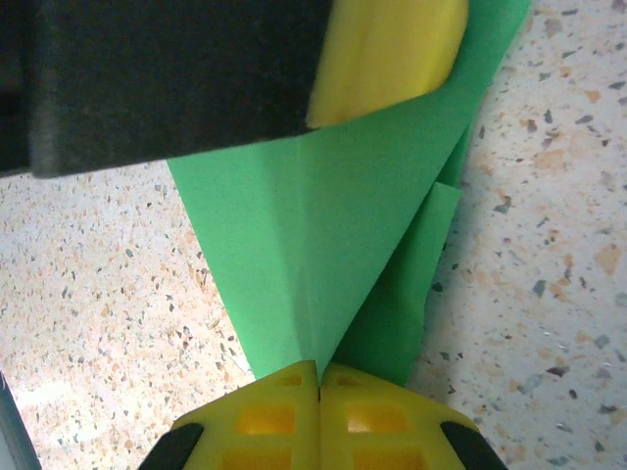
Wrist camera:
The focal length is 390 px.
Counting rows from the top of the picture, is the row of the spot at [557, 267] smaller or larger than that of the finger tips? The row number is smaller for the spot at [557, 267].
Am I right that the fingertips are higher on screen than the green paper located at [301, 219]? No.
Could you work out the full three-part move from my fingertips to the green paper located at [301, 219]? I'd say 5 mm to the left, 33 mm up and 23 mm forward.
